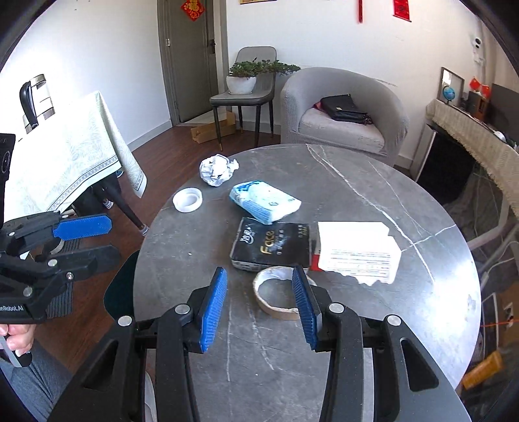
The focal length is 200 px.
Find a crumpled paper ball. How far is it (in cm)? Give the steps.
Position in the image: (218, 169)
Edge pixels: (202, 179), (231, 159)
Size in the image = √((231 − 202)² + (179 − 159)²) = 35 px
True size ≈ 5.1 cm
Distance = focal length × true size ÷ size in the image = 200 × 5.1 ÷ 35 = 29.1 cm
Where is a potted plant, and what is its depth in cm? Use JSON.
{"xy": [247, 78], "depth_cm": 111.4}
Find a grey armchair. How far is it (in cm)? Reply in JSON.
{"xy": [340, 131], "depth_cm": 90.4}
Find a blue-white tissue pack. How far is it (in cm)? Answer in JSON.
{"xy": [264, 201], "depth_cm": 21.6}
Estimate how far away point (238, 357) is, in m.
0.132
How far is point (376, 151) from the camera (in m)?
0.885
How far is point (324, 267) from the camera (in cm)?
15.2
